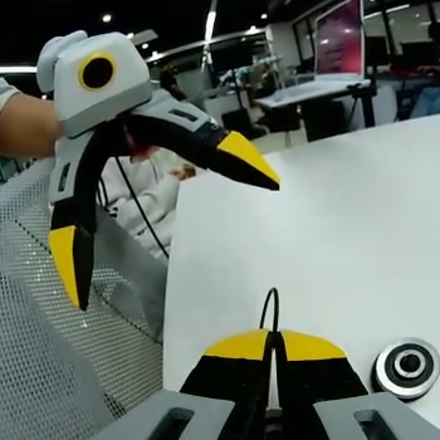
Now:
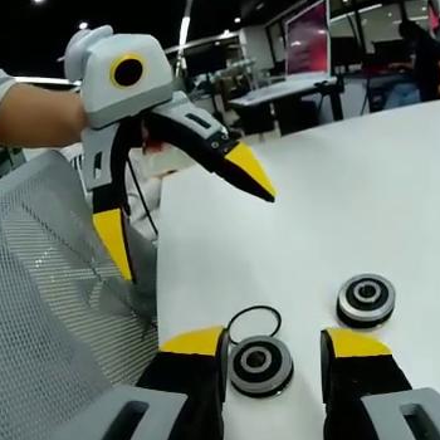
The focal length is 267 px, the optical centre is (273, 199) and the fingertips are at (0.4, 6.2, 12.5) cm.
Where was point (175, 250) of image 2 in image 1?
[185, 262]
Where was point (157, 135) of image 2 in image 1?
[142, 140]
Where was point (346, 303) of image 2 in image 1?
[384, 376]
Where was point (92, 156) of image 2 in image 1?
[61, 167]
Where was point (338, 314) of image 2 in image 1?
[374, 387]
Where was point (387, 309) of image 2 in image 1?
[431, 383]
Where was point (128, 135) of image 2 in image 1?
[105, 143]
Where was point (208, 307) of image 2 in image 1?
[215, 325]
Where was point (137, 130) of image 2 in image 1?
[121, 136]
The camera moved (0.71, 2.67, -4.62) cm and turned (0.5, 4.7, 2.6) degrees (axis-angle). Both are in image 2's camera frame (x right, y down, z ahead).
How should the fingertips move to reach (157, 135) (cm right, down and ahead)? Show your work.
In image 1: (142, 140)
Lens distortion: too large to triangulate
Estimated depth ~ 21.4 cm
Right of the camera ~ -10.2 cm
Down from the camera ~ -5.6 cm
From the fingertips = (right, down, depth) - fingertips = (-10.2, -5.6, 21.4) - (0.4, 6.2, 12.5) = (-10.6, -11.8, 8.9) cm
Would closing now pinch that exact spot? no
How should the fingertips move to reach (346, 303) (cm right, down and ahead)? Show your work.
In image 1: (384, 376)
Lens distortion: too large to triangulate
Estimated depth ~ 16.9 cm
Right of the camera ~ 5.0 cm
Down from the camera ~ 7.2 cm
From the fingertips = (right, down, depth) - fingertips = (5.0, 7.2, 16.9) - (0.4, 6.2, 12.5) = (4.6, 1.0, 4.4) cm
Would closing now pinch that exact spot? no
